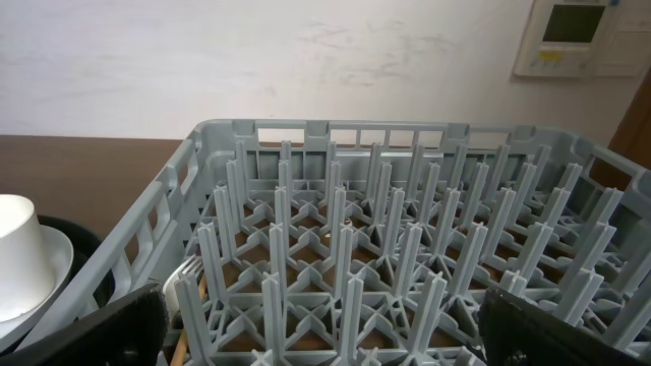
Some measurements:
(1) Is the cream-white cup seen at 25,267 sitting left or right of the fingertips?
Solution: It's left for the cream-white cup seen at 25,267.
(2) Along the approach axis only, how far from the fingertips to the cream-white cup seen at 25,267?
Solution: 12.1 cm in the pointing direction.
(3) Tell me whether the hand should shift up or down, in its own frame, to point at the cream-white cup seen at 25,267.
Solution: It's down in the gripper's frame.
